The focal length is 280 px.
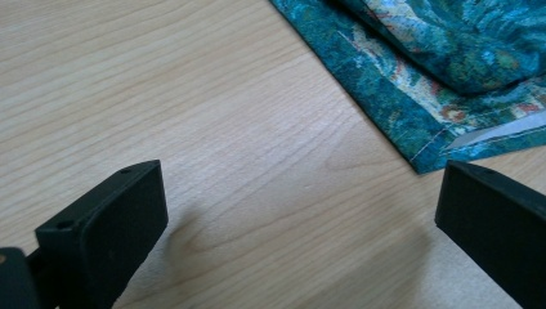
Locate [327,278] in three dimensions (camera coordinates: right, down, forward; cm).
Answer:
(1.8, 4.1, 9.3)

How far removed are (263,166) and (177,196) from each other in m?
0.035

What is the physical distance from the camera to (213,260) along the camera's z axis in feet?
0.314

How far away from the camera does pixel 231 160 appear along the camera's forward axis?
0.112 meters

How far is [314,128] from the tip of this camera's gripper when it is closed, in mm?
21

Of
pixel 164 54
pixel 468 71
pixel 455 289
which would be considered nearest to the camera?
pixel 455 289

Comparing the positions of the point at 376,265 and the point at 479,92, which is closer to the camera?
the point at 376,265

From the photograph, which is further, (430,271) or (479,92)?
(479,92)

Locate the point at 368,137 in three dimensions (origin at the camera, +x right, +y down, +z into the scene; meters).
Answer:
(0.040, -0.007, 0.116)

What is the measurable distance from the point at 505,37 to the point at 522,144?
0.047m

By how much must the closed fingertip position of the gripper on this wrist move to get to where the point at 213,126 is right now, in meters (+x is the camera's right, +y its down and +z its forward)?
(-0.035, -0.019, 0.005)

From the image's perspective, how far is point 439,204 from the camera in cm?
8.9

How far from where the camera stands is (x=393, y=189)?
0.349ft

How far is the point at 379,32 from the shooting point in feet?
0.443

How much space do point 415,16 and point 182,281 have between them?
141 mm

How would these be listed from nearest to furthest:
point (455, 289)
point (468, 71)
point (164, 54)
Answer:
point (455, 289)
point (468, 71)
point (164, 54)

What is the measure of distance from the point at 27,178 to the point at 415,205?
0.149 metres

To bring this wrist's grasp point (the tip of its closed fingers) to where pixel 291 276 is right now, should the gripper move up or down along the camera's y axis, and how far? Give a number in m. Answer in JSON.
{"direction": "down", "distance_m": 0.033}

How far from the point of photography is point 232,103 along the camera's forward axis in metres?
0.124

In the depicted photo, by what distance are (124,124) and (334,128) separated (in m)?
0.089

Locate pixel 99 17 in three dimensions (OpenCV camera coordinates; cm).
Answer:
(-9.2, -7.3, 14.7)

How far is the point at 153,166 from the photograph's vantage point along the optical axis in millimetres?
80

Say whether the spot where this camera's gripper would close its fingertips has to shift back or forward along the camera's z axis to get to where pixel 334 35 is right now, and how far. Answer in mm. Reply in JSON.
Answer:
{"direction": "forward", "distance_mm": 23}

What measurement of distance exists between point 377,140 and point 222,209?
6.8cm

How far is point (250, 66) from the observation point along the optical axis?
0.133 metres

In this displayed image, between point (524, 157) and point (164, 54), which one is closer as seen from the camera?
point (524, 157)

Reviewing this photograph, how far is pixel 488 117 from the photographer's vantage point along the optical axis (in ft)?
0.387
